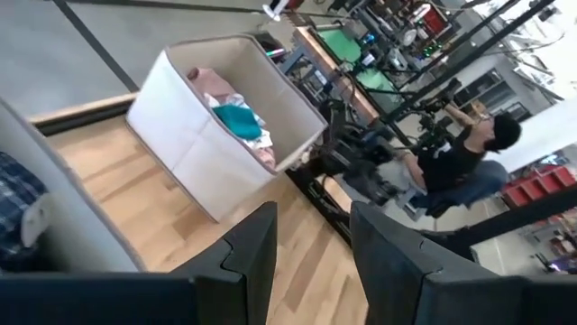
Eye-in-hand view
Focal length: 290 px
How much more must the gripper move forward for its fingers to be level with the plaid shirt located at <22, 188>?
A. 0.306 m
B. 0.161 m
B.
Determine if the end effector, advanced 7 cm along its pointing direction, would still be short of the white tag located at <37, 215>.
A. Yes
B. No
A.
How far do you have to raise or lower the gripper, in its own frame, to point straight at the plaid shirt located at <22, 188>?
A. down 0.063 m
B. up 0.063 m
A.
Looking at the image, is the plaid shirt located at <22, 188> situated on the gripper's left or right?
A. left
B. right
A.
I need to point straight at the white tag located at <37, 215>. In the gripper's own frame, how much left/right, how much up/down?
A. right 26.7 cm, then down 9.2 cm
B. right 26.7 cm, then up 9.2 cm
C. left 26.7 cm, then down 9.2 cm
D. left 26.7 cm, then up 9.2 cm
C.
